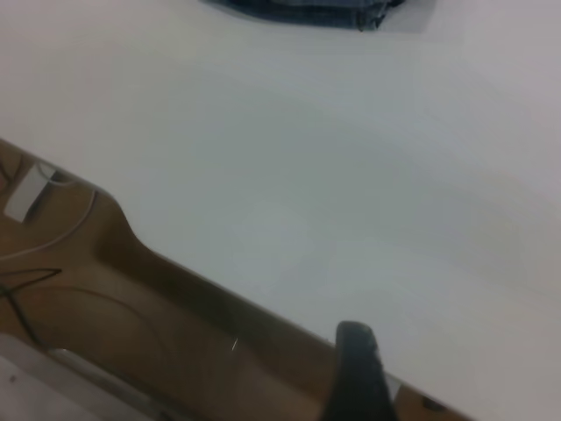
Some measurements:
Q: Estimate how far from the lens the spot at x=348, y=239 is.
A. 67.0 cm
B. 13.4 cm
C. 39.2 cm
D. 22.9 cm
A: C
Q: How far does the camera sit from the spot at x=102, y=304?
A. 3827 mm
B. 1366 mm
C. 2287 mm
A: B
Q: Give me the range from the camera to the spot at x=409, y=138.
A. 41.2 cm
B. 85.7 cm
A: A
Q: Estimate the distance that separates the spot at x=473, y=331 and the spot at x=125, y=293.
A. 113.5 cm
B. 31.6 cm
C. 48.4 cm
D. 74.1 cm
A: A
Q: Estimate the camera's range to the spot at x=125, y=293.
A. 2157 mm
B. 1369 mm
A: B
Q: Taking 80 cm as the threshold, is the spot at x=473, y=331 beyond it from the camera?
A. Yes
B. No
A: B
